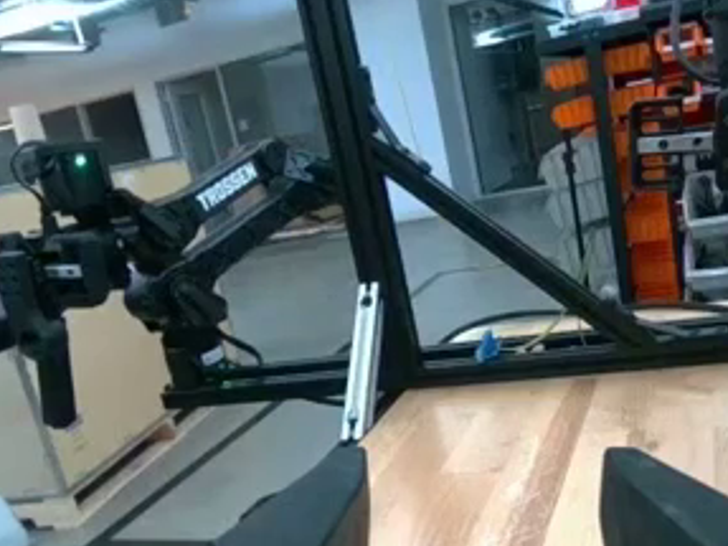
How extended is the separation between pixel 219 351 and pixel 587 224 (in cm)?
205.2

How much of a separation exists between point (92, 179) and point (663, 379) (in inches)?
21.82

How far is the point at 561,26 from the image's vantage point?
2.686m

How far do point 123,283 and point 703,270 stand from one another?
1934 millimetres

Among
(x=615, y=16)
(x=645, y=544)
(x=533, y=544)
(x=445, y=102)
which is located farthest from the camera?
(x=445, y=102)

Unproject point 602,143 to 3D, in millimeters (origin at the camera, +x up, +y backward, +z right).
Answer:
(411, -2612, 767)

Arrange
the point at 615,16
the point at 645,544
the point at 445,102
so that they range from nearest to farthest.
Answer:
the point at 645,544 < the point at 615,16 < the point at 445,102

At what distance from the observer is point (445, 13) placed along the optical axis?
4.774 m

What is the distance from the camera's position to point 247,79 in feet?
16.029

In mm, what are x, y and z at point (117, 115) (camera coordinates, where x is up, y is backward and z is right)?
(911, -4917, -1432)

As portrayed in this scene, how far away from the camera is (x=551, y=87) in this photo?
2.761 metres

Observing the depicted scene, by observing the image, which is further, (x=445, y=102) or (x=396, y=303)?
(x=445, y=102)

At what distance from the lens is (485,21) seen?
4.761 metres

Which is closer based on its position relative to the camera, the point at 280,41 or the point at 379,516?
the point at 379,516

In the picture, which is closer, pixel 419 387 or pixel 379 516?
pixel 379 516

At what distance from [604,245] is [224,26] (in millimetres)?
2997

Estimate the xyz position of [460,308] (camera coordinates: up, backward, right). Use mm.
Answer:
(-41, -907, 109)

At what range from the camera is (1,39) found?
4.808m

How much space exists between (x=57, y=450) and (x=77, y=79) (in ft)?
9.082

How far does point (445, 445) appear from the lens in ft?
2.042

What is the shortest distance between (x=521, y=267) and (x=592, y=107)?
6.926ft

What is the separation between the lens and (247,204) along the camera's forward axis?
33.78 inches

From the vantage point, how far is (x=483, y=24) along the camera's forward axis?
15.631 ft
